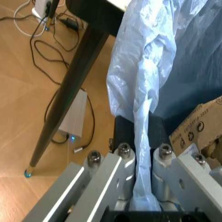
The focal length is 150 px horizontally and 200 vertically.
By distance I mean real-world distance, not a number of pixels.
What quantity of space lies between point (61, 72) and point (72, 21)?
1.325ft

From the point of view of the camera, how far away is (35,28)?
1.059 m

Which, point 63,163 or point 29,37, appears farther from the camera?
point 29,37

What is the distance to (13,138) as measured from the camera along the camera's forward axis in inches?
30.00

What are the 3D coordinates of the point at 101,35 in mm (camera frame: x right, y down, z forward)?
(-19, -113, 303)

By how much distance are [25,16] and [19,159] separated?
0.734 meters

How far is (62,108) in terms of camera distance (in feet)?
1.466

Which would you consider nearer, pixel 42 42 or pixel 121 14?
pixel 121 14

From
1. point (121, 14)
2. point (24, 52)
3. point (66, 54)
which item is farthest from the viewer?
point (66, 54)

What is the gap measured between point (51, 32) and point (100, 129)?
0.640 meters

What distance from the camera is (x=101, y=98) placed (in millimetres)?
1127

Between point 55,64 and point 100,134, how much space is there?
18.06 inches

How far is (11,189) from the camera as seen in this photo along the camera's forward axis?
688 millimetres

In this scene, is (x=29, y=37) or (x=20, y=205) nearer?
(x=20, y=205)

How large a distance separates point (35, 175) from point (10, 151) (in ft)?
0.470

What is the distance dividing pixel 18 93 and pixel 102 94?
0.524 metres

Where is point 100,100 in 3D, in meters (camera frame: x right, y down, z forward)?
(-0.076, -0.059, 1.112)

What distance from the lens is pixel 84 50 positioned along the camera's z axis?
1.094ft

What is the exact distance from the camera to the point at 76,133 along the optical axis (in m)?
0.885

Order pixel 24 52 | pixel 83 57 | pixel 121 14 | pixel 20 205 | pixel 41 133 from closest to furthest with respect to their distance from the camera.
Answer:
pixel 121 14 < pixel 83 57 < pixel 41 133 < pixel 20 205 < pixel 24 52

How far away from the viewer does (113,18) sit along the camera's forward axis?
0.713ft

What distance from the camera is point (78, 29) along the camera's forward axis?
49.81 inches

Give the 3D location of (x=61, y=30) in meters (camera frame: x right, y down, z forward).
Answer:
(-0.373, -0.458, 1.167)
